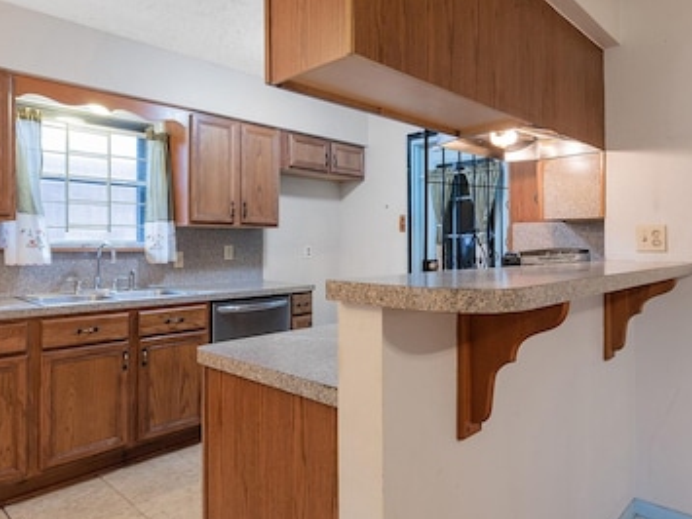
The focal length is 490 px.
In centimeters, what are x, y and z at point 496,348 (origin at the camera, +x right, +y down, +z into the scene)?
(34, 19, 107)

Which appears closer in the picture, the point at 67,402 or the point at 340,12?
the point at 340,12

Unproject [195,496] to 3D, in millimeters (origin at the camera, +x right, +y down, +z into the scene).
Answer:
(-716, 1137, 2486)

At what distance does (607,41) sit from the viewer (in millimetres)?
2087

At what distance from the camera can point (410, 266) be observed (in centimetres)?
423

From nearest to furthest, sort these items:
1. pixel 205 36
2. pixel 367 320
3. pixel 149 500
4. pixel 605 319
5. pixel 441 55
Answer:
pixel 367 320 < pixel 441 55 < pixel 605 319 < pixel 149 500 < pixel 205 36

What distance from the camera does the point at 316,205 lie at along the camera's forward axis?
4453 millimetres

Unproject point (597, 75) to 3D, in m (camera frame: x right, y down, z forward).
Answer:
(1.16, -0.85, 2.12)

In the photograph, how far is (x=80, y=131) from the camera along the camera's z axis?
318cm

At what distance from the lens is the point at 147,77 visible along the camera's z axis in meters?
3.09

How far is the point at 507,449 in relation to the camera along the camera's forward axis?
1314 millimetres

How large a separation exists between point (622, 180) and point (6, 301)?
3.18 metres

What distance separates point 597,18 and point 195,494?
9.28 ft

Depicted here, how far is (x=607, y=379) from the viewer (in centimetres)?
192

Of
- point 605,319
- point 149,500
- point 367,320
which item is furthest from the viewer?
point 149,500

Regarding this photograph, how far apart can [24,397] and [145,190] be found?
149 centimetres

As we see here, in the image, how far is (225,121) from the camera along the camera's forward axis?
11.4ft

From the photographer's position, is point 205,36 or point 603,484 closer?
point 603,484

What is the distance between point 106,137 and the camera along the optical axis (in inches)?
130

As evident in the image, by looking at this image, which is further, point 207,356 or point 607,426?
point 607,426

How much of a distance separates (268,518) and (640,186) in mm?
1972

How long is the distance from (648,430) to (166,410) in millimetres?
2518

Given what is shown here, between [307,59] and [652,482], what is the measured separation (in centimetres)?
227
